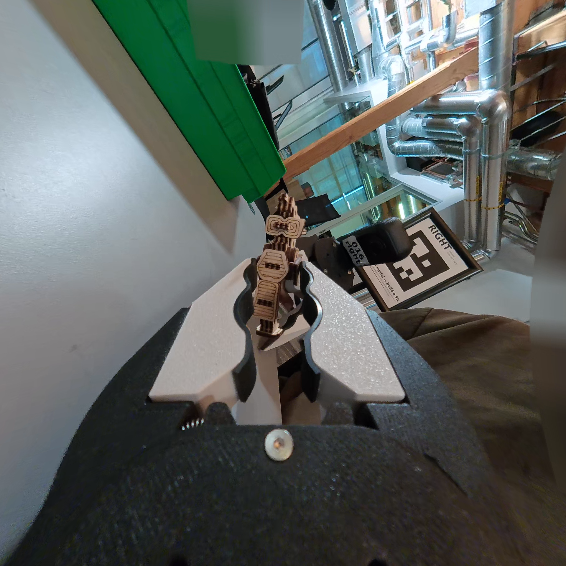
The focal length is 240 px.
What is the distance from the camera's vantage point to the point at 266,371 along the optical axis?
0.235m

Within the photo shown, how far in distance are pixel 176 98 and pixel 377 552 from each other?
1.312 ft

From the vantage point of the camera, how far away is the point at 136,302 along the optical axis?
12.7 centimetres

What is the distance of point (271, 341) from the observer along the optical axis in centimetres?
22.8

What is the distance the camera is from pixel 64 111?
0.140m

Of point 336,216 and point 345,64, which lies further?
point 345,64

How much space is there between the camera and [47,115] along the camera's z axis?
128mm

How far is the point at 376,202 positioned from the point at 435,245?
3.489m

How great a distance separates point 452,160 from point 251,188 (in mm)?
4152

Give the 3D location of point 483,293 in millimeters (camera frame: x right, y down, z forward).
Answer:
(2196, 114, 2596)

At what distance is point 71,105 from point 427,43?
347.0 centimetres

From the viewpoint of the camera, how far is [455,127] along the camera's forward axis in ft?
7.509

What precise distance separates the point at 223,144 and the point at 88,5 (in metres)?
0.163

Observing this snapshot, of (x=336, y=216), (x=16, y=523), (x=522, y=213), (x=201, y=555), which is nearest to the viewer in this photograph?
(x=201, y=555)

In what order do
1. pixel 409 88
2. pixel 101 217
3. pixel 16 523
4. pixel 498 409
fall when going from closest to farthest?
1. pixel 16 523
2. pixel 101 217
3. pixel 498 409
4. pixel 409 88

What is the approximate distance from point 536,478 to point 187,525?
0.302 m

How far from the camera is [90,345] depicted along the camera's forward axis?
3.80 inches

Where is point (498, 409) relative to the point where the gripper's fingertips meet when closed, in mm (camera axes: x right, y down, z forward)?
(224, 146, 95)

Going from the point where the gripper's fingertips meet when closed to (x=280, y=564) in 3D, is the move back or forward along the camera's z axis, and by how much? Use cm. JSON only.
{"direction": "back", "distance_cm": 11.6}

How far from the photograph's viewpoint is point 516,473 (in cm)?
20.5

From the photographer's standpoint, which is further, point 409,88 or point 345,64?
point 345,64

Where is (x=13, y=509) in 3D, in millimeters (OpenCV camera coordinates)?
(-70, 59, 62)

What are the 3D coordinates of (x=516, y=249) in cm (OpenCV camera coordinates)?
(273.3, -39.4, 277.5)

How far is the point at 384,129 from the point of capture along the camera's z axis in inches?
144.04

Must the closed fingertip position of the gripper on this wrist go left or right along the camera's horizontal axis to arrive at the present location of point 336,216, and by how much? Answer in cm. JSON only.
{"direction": "right", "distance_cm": 44.3}

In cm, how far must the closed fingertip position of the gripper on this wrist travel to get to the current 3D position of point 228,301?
6.4

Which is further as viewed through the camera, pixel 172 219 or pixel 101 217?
pixel 172 219
